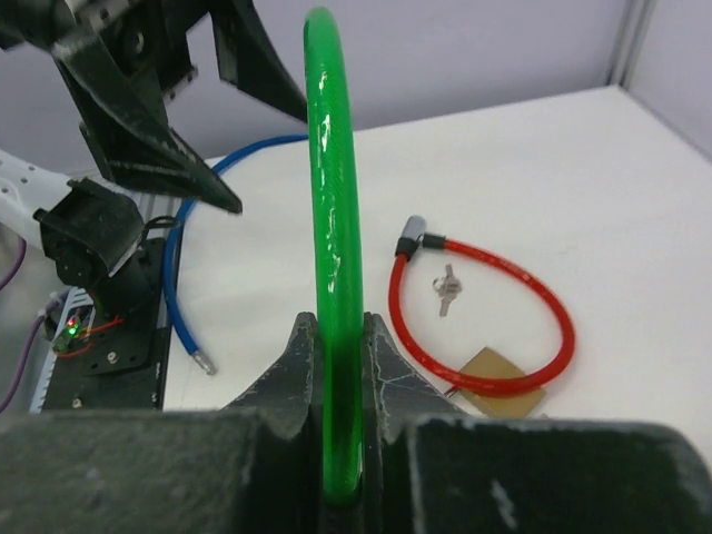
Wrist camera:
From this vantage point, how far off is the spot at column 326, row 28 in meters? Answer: Its depth is about 0.133 m.
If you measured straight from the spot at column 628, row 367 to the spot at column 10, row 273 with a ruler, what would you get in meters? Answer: I'd say 0.715 m.
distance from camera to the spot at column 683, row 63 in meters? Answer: It's roughly 0.679 m from the lens.
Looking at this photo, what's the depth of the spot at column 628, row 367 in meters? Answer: I'd say 0.442 m.
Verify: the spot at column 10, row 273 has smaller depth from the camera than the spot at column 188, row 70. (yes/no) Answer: no
